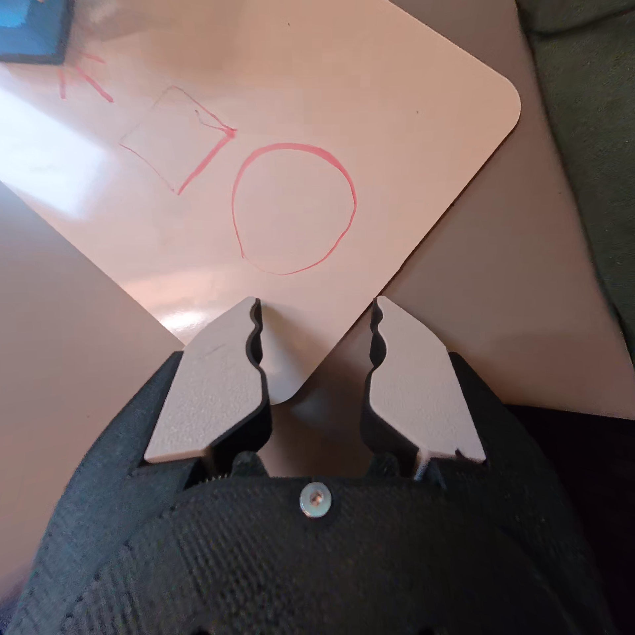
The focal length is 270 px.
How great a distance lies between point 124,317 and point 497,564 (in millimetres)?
181

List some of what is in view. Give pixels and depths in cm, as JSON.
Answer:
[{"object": "whole red circle", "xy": [293, 209], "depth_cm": 15.3}, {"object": "matte beige table", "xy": [481, 326], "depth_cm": 14.3}, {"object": "blue square eraser", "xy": [32, 31], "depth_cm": 15.3}, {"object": "round-cornered whiteboard", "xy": [309, 103], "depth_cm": 15.7}]

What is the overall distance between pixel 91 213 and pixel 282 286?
12.3 cm

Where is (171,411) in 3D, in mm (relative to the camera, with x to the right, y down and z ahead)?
(-39, 25, 71)

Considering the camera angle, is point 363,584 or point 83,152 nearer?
point 363,584

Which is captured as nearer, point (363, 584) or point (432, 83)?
point (363, 584)

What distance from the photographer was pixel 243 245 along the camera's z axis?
15.2 centimetres

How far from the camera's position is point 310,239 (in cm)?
15.1

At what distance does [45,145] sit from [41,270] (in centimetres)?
7.8

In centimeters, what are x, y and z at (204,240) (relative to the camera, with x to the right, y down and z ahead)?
(-6.5, -4.4, 15.3)

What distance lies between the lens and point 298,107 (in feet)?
0.516

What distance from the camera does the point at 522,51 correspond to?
154 millimetres

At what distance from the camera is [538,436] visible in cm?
12.2

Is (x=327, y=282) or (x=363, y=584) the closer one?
(x=363, y=584)

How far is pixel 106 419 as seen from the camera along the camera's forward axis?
14.7 cm

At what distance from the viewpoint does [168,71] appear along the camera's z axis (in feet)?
0.534

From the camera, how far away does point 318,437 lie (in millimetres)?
142

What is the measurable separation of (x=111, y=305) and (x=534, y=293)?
0.235 m
